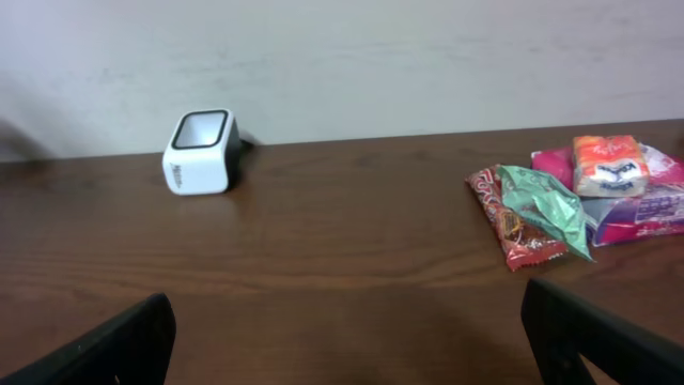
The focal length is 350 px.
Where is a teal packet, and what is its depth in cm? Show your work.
Location: (538, 197)
Edges: (498, 170), (586, 230)
Size in the image = √((586 - 498)² + (230 - 170)²) = 107 px
Real size ≈ 10.5 cm
Depth = focal length · real size / size in the image = 350 · 10.5 / 107 = 34.3 cm
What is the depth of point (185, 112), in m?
0.604
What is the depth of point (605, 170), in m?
0.317
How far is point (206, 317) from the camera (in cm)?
30.7
